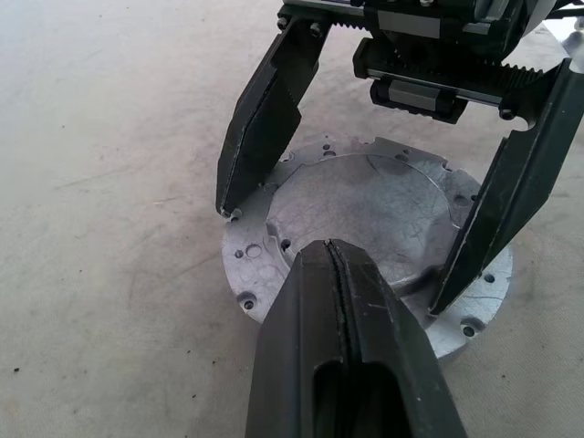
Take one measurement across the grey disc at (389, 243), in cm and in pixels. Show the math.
True size ≈ 9.3 cm
Opposite edges: (233, 213), (511, 267)
Size in pixels = sqrt((511 - 233)^2 + (267 - 213)^2) = 283 px
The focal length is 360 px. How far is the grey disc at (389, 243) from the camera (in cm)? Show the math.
Distance = focal length * true size / size in pixels = 360 * 9.3 / 283 = 11.8 cm
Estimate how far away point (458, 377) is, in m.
0.105
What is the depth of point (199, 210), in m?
0.162
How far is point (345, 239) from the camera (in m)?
0.119
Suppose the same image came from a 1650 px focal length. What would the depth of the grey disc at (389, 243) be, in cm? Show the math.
Distance = focal length * true size / size in pixels = 1650 * 9.3 / 283 = 54.2 cm
